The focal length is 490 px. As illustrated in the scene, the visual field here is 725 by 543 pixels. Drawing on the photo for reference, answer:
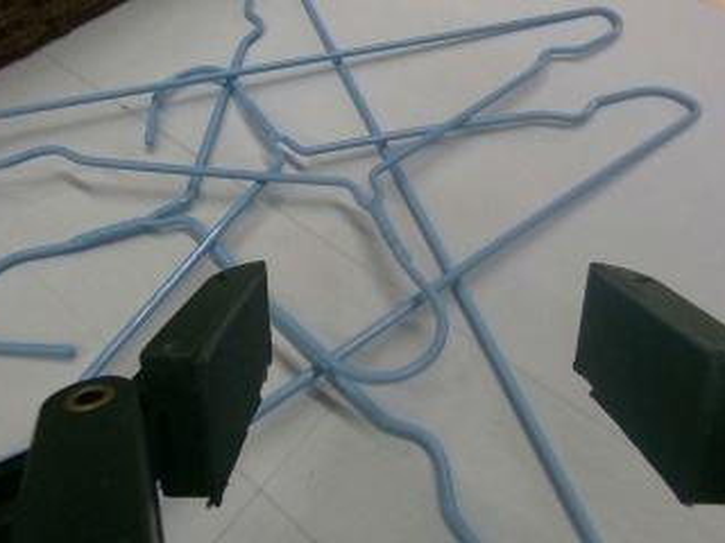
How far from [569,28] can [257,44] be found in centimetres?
19.6

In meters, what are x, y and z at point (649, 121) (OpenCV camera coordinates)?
(0.155, -0.082, 0.259)

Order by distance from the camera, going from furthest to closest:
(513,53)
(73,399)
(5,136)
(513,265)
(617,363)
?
(513,53), (5,136), (513,265), (617,363), (73,399)

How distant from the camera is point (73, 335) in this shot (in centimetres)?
20.3

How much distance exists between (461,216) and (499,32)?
15.1 centimetres

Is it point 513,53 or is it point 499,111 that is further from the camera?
point 513,53

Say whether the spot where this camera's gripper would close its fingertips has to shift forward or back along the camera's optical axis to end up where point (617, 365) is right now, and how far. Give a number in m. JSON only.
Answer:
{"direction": "back", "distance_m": 0.026}

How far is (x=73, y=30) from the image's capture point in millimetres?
314

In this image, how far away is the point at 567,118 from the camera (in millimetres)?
259

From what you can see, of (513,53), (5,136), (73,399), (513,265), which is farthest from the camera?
(513,53)

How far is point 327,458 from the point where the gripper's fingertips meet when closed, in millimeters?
89

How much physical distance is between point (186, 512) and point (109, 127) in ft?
0.67

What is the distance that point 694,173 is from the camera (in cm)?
23.9

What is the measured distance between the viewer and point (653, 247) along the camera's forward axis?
21.6 centimetres

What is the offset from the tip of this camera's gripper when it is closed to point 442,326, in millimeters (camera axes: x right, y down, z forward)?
(20, 16, 86)

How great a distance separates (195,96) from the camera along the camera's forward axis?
0.917 feet

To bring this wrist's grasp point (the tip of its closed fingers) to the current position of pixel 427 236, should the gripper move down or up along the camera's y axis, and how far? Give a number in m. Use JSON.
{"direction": "up", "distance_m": 0.022}

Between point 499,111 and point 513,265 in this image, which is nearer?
point 513,265

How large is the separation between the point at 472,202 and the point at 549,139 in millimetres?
62

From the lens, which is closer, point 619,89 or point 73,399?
point 73,399

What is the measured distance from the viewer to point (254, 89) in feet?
0.93

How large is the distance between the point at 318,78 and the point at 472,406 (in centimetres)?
20.4

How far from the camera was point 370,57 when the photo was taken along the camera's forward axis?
0.30 m

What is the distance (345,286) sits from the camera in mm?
211

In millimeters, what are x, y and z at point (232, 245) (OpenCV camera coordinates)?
(-58, -12, 224)

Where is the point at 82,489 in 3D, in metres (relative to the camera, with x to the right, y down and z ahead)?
(-0.029, 0.023, 0.051)

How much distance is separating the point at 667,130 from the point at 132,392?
28.2 cm
